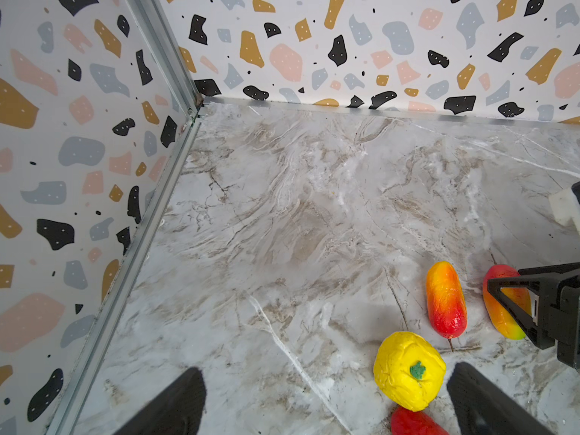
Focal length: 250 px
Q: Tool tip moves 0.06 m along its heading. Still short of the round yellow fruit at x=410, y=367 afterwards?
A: Yep
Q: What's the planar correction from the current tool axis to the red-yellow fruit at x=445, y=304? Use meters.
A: Right: 0.140 m; down: 0.109 m
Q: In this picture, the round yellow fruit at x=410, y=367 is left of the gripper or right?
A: Right
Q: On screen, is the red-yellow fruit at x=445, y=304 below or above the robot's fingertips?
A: Above
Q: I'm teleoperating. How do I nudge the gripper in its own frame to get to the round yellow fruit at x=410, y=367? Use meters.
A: Right: 0.079 m; down: 0.118 m; forward: 0.097 m
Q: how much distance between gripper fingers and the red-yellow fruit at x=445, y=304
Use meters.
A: 0.243 m
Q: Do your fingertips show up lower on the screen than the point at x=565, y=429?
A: Nope
